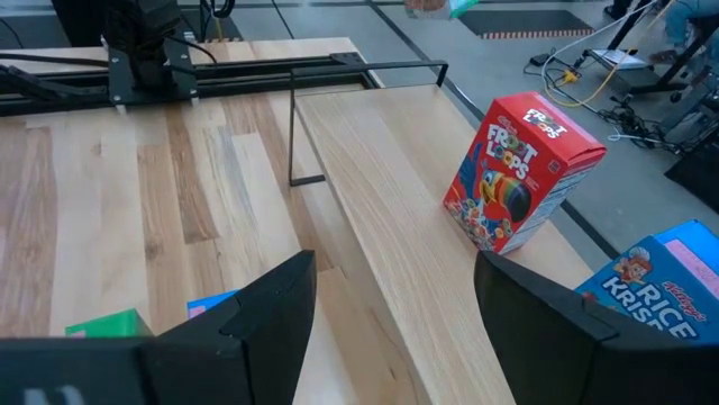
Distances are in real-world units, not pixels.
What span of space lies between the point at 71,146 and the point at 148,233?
0.197 metres

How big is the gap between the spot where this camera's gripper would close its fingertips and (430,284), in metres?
0.191

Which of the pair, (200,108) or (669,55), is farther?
(669,55)

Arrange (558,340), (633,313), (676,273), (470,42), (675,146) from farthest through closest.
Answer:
(470,42), (675,146), (633,313), (676,273), (558,340)

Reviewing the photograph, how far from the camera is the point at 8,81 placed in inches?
19.31

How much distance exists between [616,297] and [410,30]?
2.983m

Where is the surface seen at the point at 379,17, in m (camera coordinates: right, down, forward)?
(0.123, -1.500, 2.902)

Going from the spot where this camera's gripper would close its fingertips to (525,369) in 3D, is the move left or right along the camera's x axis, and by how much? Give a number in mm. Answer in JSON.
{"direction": "right", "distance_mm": 25}

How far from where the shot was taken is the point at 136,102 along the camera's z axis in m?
0.544

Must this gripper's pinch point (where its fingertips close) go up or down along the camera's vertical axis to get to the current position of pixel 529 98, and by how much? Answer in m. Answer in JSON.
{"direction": "up", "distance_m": 0.096}

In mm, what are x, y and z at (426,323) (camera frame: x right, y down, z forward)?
(46, 87, 268)

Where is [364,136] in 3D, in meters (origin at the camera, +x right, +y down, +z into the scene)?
(0.001, -0.073, 0.392)

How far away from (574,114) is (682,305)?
2.694 meters

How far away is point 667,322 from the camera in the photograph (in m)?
0.195

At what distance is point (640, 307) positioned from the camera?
206mm

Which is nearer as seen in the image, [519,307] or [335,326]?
[519,307]

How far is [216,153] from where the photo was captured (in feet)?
1.765

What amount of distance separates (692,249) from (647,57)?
369.1 centimetres

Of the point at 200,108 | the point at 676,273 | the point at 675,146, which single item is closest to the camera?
the point at 676,273

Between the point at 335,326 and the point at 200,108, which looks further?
the point at 200,108

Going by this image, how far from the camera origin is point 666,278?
19.1cm

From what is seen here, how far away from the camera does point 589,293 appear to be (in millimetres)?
234

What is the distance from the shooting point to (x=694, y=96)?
2.396 m

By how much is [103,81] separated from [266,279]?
0.676 metres

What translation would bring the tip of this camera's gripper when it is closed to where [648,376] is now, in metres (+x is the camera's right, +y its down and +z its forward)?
(0.028, 0.005, -0.060)

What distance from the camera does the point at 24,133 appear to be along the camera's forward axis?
1.642ft

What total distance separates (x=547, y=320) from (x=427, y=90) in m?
0.441
